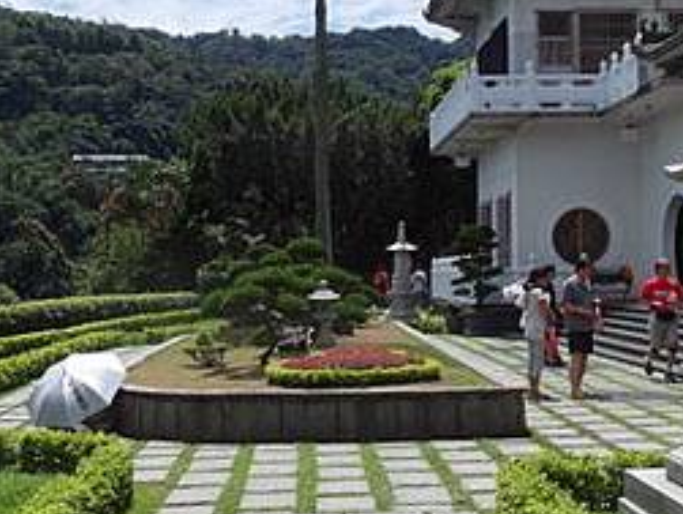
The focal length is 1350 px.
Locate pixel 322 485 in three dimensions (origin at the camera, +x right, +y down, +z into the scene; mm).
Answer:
(-134, 1589, 9441)

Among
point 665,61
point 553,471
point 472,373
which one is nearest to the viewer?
point 553,471

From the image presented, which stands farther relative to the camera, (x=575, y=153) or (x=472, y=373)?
(x=575, y=153)

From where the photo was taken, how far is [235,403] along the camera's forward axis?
11.8 m

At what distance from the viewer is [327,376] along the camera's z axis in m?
12.2

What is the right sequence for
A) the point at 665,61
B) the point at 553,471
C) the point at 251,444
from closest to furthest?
the point at 553,471
the point at 251,444
the point at 665,61

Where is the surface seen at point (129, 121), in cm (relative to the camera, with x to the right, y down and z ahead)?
(-1064, -683, 6708)

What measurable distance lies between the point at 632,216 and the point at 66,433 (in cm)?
1720

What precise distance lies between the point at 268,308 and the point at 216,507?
649cm

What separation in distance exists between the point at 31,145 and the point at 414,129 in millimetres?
27567

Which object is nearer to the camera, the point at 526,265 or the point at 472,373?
the point at 472,373

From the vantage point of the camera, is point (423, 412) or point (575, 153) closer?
point (423, 412)

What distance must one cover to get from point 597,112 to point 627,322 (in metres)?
4.81

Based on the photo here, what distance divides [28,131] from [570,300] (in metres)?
51.4

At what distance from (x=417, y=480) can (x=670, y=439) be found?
8.90 ft

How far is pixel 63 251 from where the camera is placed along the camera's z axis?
49.7 meters

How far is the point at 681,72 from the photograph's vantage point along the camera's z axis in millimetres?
19009

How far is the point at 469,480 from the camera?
9.61 m

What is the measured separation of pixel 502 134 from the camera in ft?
88.5

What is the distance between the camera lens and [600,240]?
25.4 m

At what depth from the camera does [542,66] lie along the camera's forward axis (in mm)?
25989

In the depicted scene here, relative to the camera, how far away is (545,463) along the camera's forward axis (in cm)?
830

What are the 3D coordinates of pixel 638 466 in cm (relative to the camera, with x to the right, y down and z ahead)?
(179, 126, 824)
